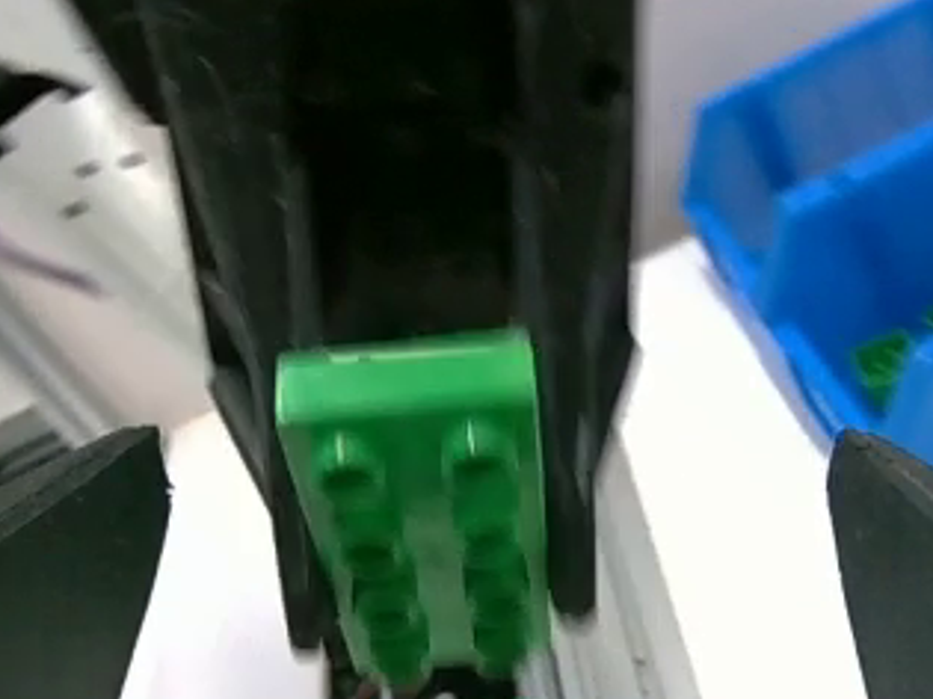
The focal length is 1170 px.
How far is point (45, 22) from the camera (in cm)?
37.5
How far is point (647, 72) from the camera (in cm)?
81.5
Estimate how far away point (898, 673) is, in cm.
12.1
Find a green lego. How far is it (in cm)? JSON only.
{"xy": [410, 436], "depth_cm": 14.1}
